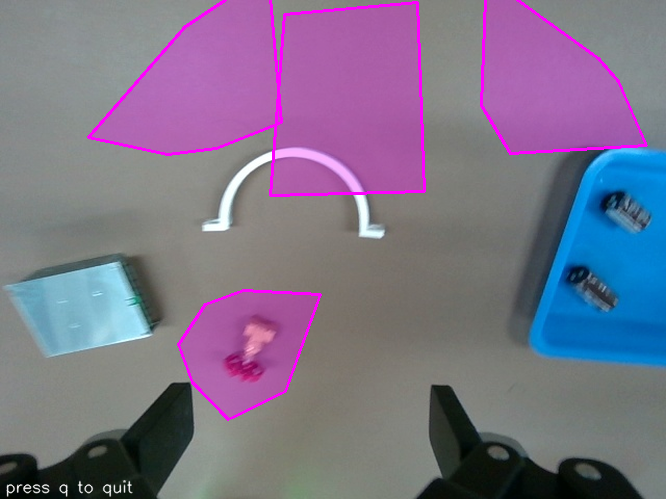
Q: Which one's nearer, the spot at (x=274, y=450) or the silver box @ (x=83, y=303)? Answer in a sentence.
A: From the camera's viewpoint, the closer of the spot at (x=274, y=450) and the silver box @ (x=83, y=303) is the silver box @ (x=83, y=303).
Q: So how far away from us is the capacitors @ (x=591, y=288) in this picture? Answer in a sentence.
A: Looking through the camera, the capacitors @ (x=591, y=288) is about 482 millimeters away.
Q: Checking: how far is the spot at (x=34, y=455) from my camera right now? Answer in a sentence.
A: In camera coordinates, the spot at (x=34, y=455) has a depth of 581 millimeters.
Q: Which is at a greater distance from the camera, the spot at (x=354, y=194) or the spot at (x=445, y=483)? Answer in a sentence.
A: Between the spot at (x=354, y=194) and the spot at (x=445, y=483), the more distant from the lens is the spot at (x=354, y=194).
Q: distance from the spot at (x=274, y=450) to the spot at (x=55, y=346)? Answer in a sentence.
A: Measured point to point, the spot at (x=274, y=450) and the spot at (x=55, y=346) are 326 millimeters apart.
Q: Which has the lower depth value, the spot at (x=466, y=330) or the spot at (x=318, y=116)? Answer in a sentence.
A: Of the spot at (x=466, y=330) and the spot at (x=318, y=116), the lower depth value goes to the spot at (x=318, y=116).
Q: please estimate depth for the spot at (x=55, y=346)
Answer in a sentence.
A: From where the picture was taken, the spot at (x=55, y=346) is about 472 millimeters away.
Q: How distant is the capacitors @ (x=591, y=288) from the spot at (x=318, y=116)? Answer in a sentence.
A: The direct distance between the spot at (x=318, y=116) and the capacitors @ (x=591, y=288) works out to 380 millimeters.
